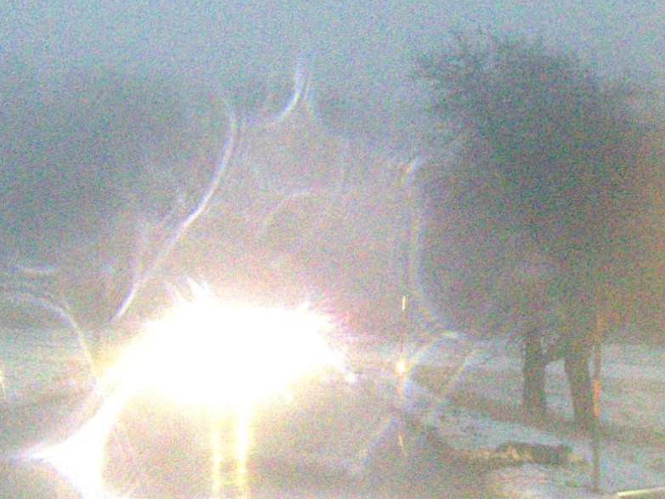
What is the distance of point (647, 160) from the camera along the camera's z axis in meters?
18.9

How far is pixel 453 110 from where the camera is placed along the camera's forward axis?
18973mm

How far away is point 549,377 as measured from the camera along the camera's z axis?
18.8m

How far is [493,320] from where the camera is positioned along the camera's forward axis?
61.5ft

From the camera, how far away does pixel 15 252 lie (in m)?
65.4

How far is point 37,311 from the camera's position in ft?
214

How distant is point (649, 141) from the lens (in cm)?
1884
